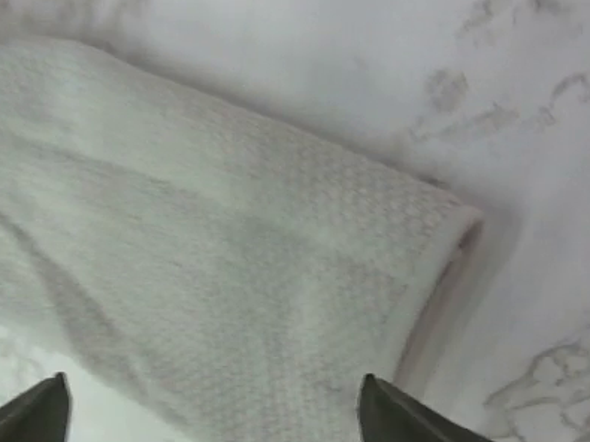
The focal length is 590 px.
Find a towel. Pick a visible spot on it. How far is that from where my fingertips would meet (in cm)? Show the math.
Where the fingertips would meet: pixel (212, 392), depth ≈ 14.9 cm
Towel: pixel (224, 263), depth ≈ 21.9 cm
Forward = object depth - fingertip depth = 21.9 - 14.9 = 7.0 cm
Right of the fingertips ≈ 0.4 cm
Down from the fingertips ≈ -3.8 cm
Total distance = sqrt(forward^2 + right^2 + down^2) = sqrt(7.0^2 + 0.4^2 + (-3.8)^2) = 8.0 cm
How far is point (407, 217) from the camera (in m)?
0.179
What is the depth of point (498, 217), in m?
0.180
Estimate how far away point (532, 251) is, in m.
0.176
